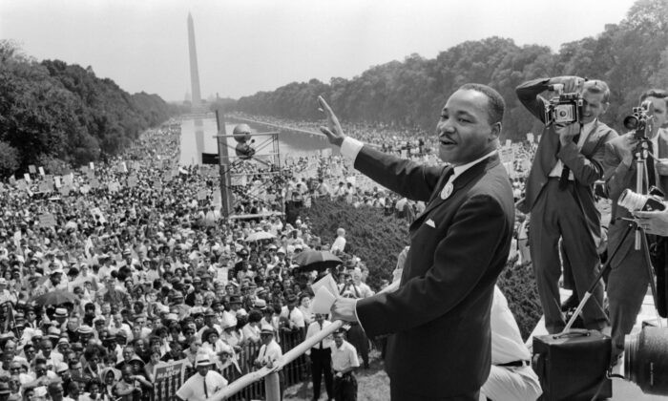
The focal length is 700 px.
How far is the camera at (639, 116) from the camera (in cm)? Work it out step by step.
Opposite edges: (651, 102), (626, 129)
True span ≈ 21.1 cm
Span in the image = √((651 - 626)² + (129 - 102)²) = 37 px
Distance from the camera = focal length × true span / span in the image = 700 × 21.1 / 37 = 399.2 cm
